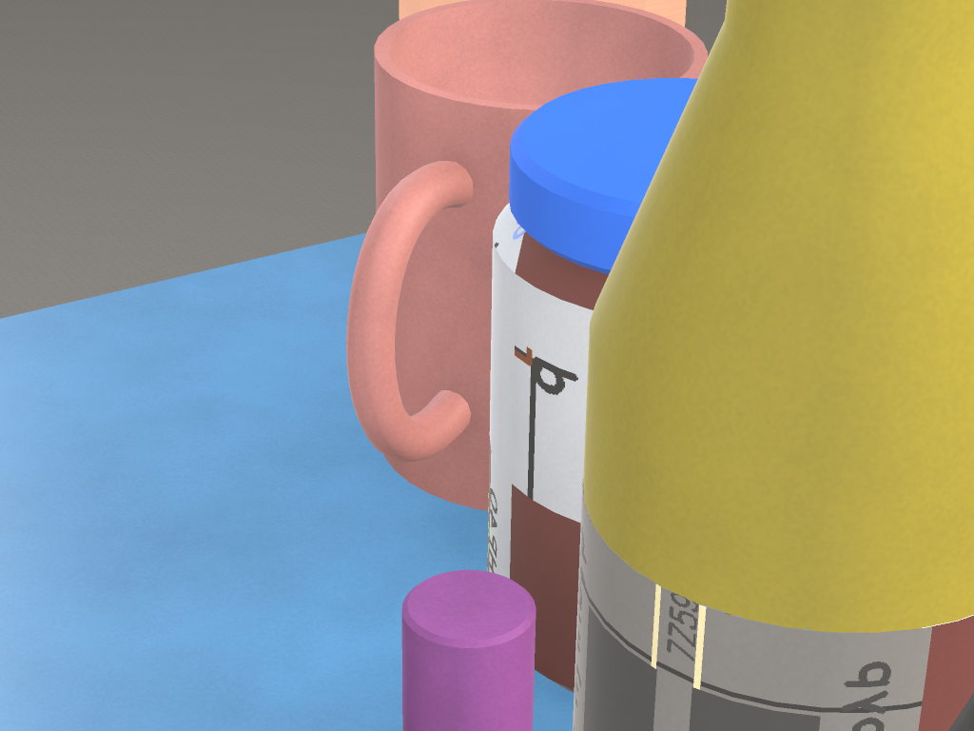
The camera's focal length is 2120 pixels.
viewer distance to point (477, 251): 45.3 cm
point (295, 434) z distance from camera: 51.2 cm
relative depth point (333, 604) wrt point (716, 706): 19.5 cm
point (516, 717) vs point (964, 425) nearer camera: Point (964, 425)
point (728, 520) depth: 24.2 cm
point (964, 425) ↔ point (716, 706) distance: 4.7 cm
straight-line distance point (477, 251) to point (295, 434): 8.4 cm
